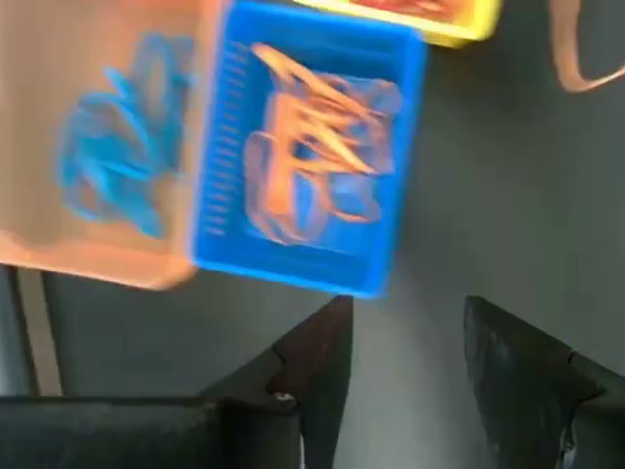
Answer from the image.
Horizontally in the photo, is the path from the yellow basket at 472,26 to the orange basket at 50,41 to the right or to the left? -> Left.
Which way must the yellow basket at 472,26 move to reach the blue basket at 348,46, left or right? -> Left.
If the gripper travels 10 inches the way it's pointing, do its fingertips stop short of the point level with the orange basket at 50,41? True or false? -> False.
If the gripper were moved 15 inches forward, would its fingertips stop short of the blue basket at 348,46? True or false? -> False.
